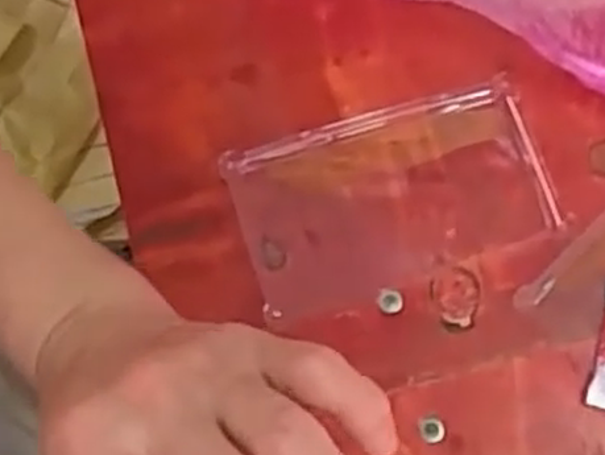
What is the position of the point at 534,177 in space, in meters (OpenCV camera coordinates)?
(0.105, -0.023, 0.431)

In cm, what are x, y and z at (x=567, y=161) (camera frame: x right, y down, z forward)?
(12.2, -3.0, 43.6)

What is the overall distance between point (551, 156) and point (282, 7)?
0.472 feet

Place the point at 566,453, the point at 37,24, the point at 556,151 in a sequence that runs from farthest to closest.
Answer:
1. the point at 37,24
2. the point at 556,151
3. the point at 566,453

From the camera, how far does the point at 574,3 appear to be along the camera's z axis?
447 millimetres

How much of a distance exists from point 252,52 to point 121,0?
6.7 centimetres

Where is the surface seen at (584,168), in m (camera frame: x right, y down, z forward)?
(0.129, -0.027, 0.436)

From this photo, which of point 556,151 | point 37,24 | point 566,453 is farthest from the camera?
point 37,24

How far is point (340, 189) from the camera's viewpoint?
43.2 cm

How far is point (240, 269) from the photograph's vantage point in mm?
417

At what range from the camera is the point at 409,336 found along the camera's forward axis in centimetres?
41.2

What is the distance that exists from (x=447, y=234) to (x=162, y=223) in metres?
0.128

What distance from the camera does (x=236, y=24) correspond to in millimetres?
446

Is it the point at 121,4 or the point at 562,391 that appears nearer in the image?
the point at 562,391

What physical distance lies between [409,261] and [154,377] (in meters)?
0.174

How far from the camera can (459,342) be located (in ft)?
1.350

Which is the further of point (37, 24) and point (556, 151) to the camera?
point (37, 24)

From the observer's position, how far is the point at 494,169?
43.2cm

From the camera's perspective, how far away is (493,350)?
1.342 ft

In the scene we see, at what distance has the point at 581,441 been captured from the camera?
1.306 feet

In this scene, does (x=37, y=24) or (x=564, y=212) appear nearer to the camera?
(x=564, y=212)

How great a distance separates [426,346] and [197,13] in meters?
0.187

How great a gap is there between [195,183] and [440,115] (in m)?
0.117
